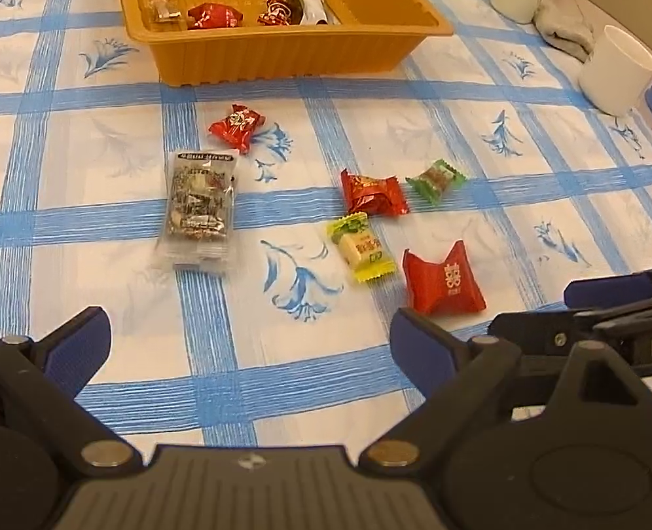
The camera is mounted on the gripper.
| the point at (x=227, y=128) camera distance (meters) | 0.33 |
| closer to viewer the point at (x=554, y=414) vs the point at (x=400, y=19) | point at (x=554, y=414) |
| the point at (x=406, y=0) camera distance (meters) | 0.41 |
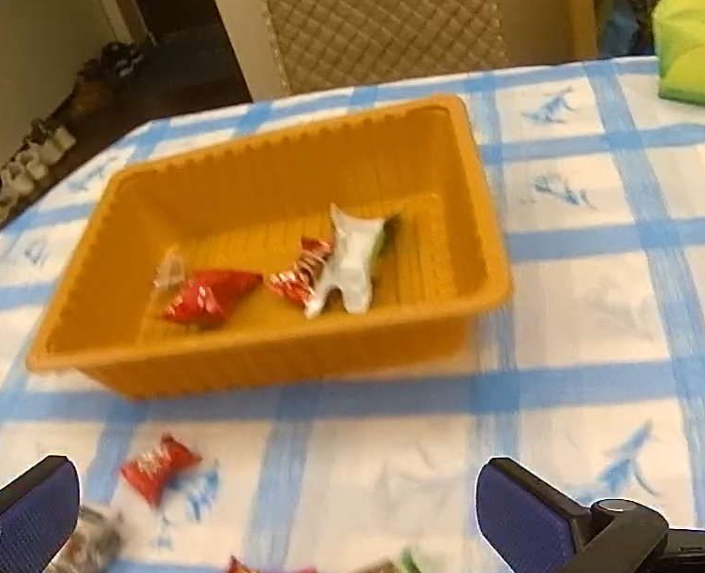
| the point at (x=30, y=68) camera distance (meters) | 2.56 |
| closer to viewer the point at (x=489, y=323) vs the point at (x=616, y=133) | point at (x=489, y=323) |
| the point at (x=10, y=360) camera distance (meters) | 0.49 |
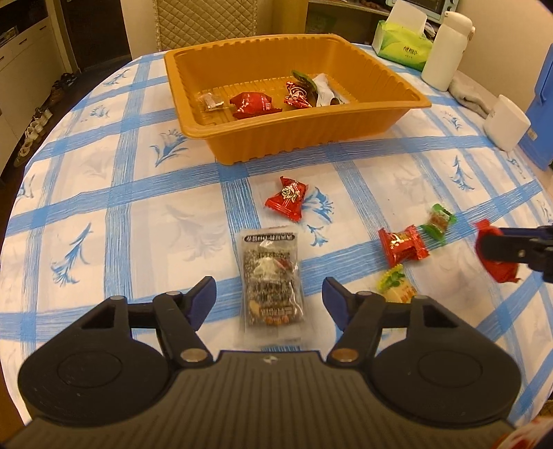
| the point at (x=341, y=283) camera distance (meters) | 0.19 |
| the point at (x=145, y=268) camera distance (meters) | 0.19 |
